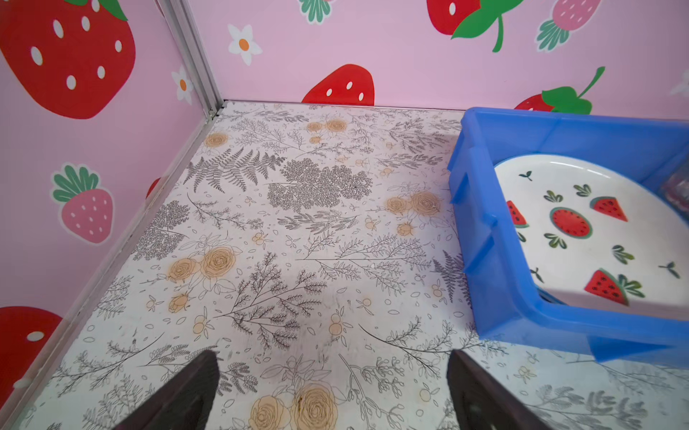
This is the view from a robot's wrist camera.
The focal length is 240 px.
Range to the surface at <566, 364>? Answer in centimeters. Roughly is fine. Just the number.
22

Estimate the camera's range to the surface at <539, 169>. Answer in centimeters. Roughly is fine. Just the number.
31

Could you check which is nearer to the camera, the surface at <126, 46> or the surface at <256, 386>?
surface at <256, 386>

